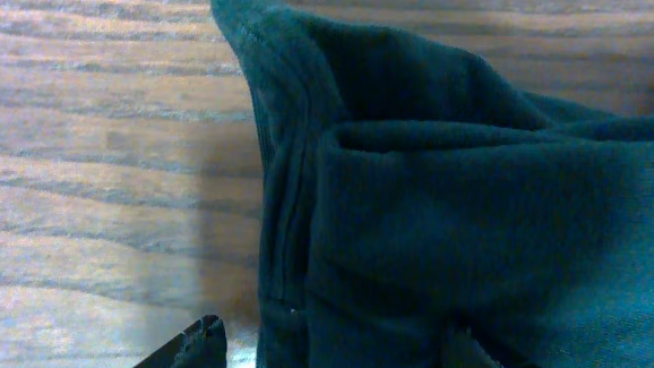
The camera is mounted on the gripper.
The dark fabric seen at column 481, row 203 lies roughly 0.05 m from the fingertips.
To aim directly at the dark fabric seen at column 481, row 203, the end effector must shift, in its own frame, up.
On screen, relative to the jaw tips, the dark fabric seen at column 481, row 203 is higher.
